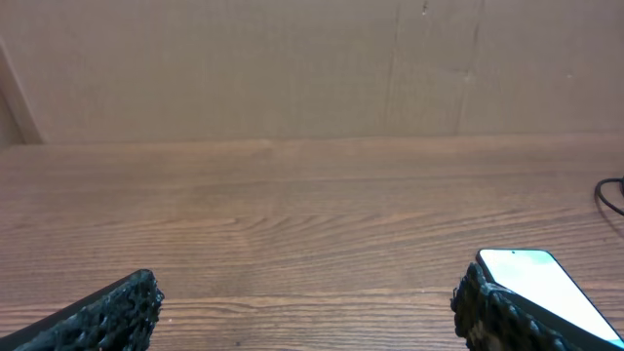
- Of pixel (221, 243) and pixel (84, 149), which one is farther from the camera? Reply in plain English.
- Given pixel (84, 149) and pixel (221, 243), the farther one from the lens is pixel (84, 149).
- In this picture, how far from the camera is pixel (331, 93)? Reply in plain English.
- The camera is separated from pixel (331, 93) by 59.0 cm.
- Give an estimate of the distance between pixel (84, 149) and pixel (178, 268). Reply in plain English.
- Going straight from pixel (84, 149) to pixel (178, 268) covers 41.6 cm.
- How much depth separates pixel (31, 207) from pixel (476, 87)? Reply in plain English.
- Taking pixel (31, 207) as the reference, pixel (476, 87) is farther away by 16.3 cm.
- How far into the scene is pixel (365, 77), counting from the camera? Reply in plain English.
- The range from the camera to pixel (365, 77) is 57.8 cm.
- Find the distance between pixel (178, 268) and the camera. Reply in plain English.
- From the lens, pixel (178, 268) is about 32.8 cm away.
